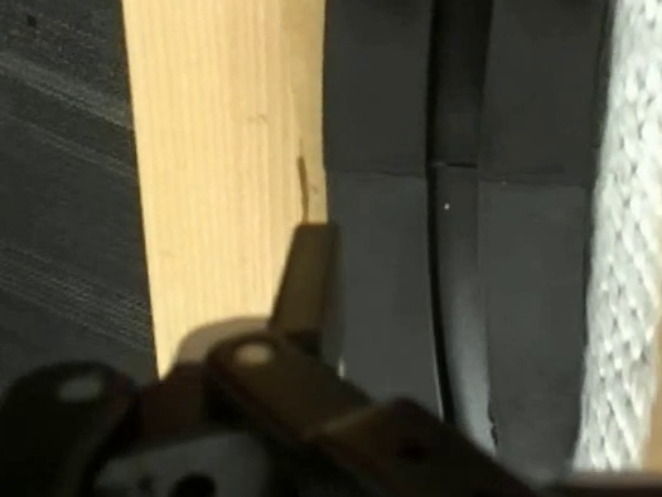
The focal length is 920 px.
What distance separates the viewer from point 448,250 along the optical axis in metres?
0.211

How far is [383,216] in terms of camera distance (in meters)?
0.205

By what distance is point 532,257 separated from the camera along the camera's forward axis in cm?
20.8

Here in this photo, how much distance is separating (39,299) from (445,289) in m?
1.354

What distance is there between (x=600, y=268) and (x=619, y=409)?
0.036 meters

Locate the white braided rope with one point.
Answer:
(643, 111)

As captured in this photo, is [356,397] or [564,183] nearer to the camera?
[356,397]

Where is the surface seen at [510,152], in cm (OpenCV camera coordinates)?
(3.8, -2.1, 19.4)

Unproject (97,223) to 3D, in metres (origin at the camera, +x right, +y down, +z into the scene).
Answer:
(-0.338, -0.037, 1.404)

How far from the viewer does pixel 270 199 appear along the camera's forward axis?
12.59 inches

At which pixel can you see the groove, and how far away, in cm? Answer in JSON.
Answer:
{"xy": [459, 73], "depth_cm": 18.9}

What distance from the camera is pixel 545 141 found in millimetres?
192

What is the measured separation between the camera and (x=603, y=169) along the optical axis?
19.4 cm

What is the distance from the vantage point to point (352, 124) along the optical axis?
0.195 metres

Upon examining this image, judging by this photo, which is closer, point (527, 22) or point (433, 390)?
point (527, 22)

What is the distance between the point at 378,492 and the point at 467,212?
12.8 cm

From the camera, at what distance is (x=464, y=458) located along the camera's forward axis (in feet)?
0.290

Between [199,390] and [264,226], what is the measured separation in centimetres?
21.0

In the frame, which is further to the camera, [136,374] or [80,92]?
[136,374]

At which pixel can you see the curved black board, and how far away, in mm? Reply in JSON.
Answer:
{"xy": [537, 87], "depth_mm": 186}
